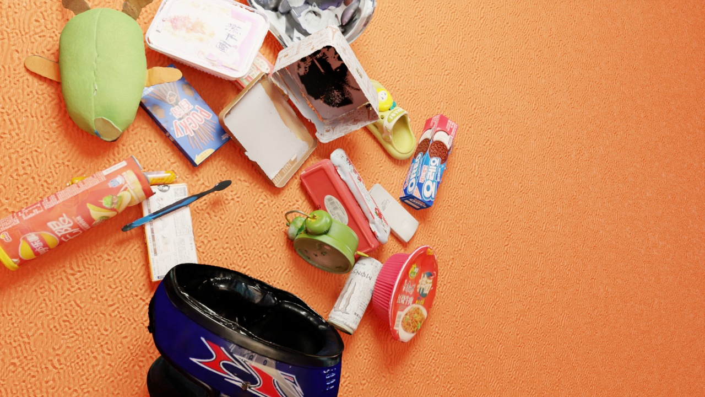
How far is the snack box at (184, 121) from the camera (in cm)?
85.4
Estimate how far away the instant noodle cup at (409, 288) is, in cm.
99.3
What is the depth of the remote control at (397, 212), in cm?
105.6
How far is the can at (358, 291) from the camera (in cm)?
97.3
